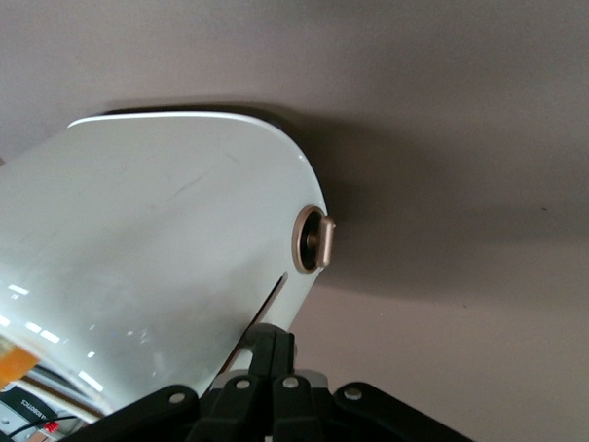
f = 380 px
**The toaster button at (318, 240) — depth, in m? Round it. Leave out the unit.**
0.22

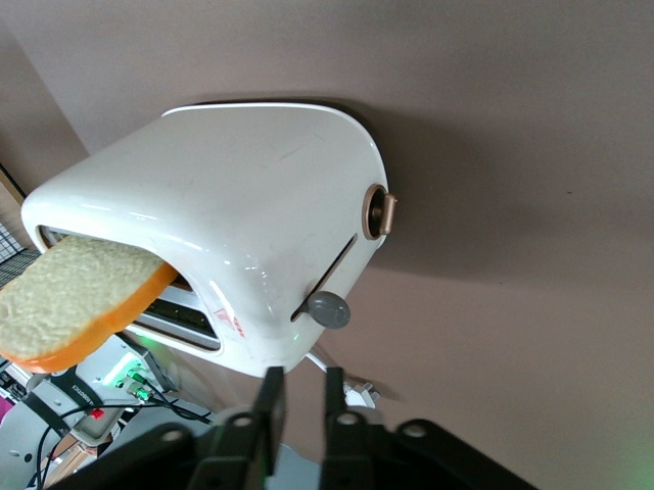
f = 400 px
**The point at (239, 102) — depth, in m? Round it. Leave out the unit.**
0.33

